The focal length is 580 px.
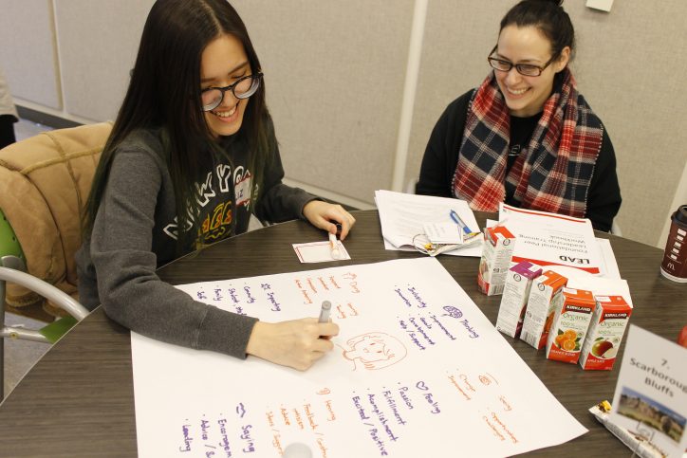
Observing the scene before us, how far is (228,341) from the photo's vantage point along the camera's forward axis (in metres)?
0.86

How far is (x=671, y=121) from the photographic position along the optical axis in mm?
2207

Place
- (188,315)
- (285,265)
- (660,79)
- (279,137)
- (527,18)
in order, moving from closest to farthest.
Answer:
1. (188,315)
2. (285,265)
3. (527,18)
4. (660,79)
5. (279,137)

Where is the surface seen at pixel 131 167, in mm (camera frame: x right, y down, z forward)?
(-389, -113, 1061)

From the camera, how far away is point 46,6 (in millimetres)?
3299

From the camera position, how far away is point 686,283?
1.19m

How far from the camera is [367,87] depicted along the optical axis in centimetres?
270

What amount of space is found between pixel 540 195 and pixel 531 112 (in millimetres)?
269

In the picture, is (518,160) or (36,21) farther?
(36,21)

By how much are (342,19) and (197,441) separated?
2.26 meters

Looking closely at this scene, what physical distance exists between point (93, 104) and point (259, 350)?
3.13 meters

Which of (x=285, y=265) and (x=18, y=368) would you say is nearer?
(x=285, y=265)

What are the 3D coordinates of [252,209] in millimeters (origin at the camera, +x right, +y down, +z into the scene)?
(-230, -51, 1469)

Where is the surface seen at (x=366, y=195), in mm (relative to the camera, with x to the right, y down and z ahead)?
(118, -169, 2943)

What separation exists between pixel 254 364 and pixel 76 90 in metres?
3.21

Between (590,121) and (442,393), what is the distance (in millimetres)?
1111

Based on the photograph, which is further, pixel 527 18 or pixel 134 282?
pixel 527 18

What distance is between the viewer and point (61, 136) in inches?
50.9

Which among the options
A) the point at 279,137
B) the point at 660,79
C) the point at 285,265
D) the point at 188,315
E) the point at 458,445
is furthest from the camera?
the point at 279,137

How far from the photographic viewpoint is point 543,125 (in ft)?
5.39

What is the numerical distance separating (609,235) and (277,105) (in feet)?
6.47

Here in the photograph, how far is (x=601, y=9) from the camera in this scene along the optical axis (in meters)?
2.14

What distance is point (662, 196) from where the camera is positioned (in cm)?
232
